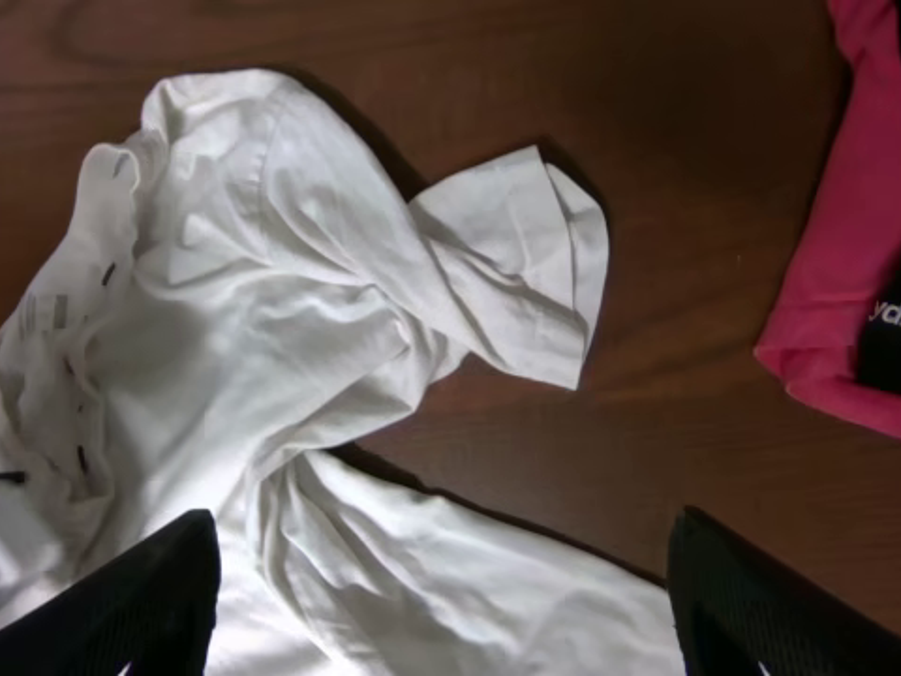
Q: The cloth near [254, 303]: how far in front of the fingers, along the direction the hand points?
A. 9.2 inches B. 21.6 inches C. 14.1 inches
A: A.
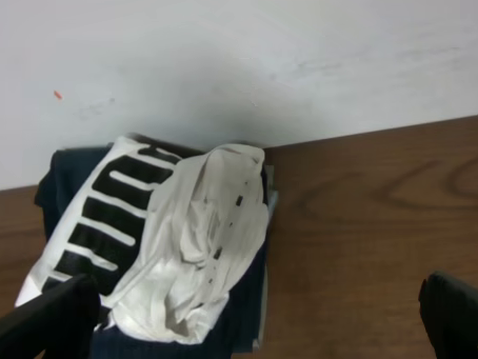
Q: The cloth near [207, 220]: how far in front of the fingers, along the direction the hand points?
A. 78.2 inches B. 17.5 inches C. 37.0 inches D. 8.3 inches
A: D.
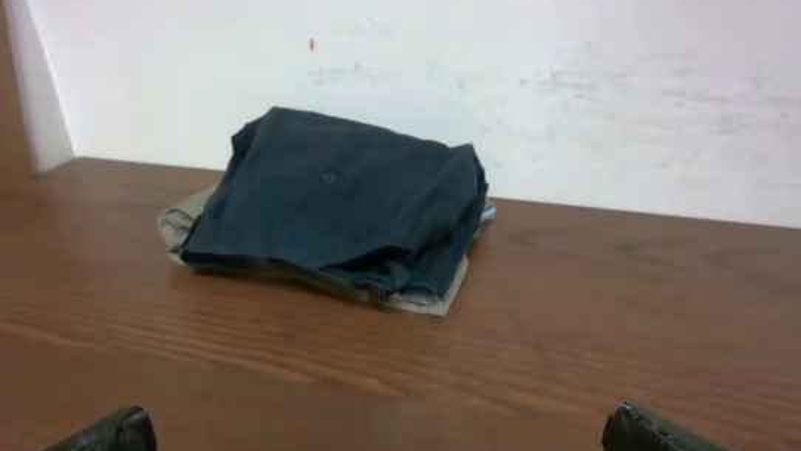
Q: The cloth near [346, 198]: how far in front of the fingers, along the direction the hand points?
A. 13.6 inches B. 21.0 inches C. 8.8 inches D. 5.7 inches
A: A.
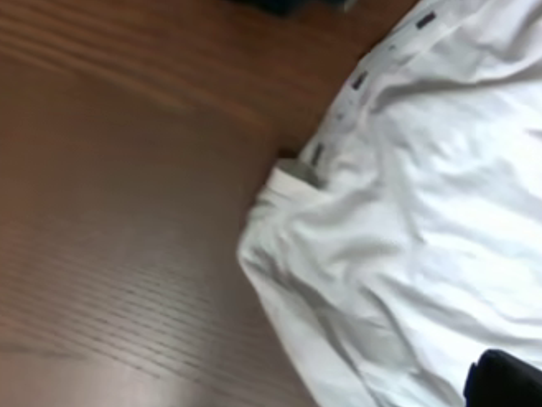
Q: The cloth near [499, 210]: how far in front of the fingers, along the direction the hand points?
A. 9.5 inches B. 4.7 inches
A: A.
